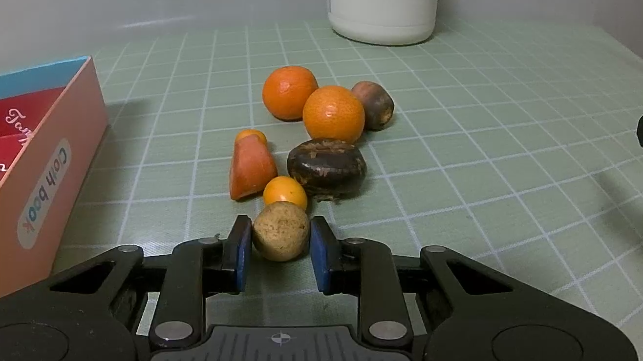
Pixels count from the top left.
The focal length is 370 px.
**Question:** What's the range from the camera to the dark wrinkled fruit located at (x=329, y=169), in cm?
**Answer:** That's 17.2 cm.

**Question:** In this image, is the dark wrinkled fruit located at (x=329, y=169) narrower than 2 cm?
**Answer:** no

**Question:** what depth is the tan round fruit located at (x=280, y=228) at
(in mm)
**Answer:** 137 mm or so.

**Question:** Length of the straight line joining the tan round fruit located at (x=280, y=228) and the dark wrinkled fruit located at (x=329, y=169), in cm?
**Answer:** The distance is about 4.6 cm.

